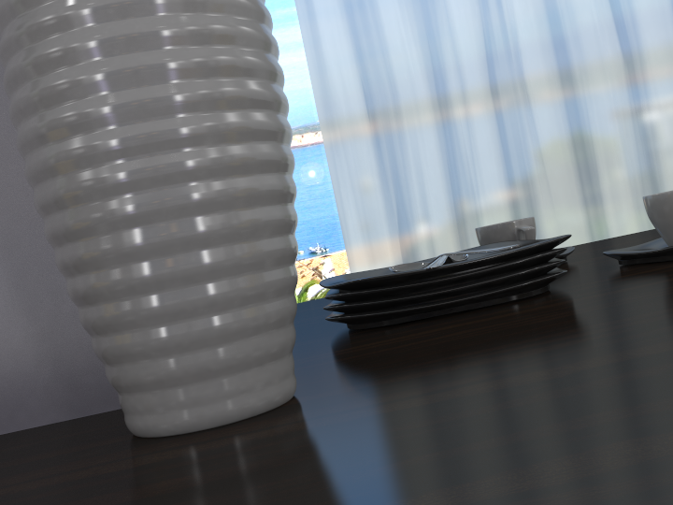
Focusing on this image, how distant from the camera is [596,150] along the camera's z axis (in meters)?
3.59

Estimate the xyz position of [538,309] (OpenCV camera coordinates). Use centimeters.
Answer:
(16, 4, 64)

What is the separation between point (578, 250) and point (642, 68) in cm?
268

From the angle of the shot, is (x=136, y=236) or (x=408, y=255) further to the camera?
(x=408, y=255)

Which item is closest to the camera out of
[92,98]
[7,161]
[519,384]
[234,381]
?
[519,384]

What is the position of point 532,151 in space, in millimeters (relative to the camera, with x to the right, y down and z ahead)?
(857, -440, 3580)

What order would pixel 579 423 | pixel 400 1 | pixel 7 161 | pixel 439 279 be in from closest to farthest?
pixel 579 423
pixel 7 161
pixel 439 279
pixel 400 1

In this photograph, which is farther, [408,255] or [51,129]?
[408,255]

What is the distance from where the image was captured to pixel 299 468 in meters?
0.31

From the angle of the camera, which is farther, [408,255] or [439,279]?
[408,255]

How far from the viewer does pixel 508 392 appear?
365 mm

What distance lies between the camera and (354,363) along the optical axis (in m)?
0.55

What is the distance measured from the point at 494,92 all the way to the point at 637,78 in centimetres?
67

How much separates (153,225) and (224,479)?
5.5 inches

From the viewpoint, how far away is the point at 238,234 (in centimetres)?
42

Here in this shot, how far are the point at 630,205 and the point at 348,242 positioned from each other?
1.24 metres

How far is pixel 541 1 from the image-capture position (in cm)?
352

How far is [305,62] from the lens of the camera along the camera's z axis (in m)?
3.73

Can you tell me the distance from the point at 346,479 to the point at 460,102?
11.2ft

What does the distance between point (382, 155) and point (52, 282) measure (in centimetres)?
300

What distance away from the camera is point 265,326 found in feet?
1.44

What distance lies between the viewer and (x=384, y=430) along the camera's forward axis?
0.34m

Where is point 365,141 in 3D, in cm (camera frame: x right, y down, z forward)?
(13, -47, 351)
